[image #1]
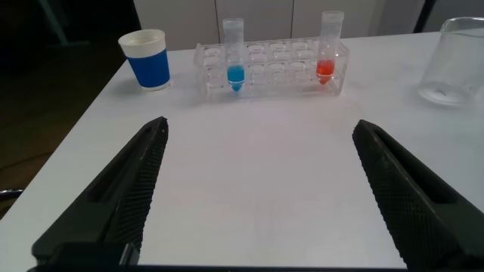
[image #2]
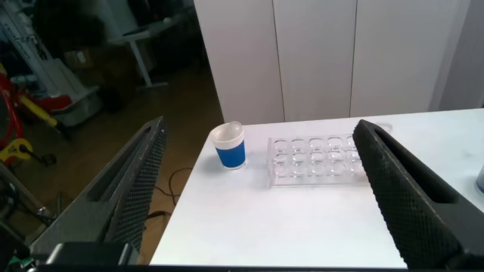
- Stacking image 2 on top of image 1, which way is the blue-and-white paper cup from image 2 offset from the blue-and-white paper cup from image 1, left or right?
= right
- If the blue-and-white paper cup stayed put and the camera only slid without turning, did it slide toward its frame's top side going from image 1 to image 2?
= yes
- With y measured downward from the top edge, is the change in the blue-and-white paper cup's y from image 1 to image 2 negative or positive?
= positive
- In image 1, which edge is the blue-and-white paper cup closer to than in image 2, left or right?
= left
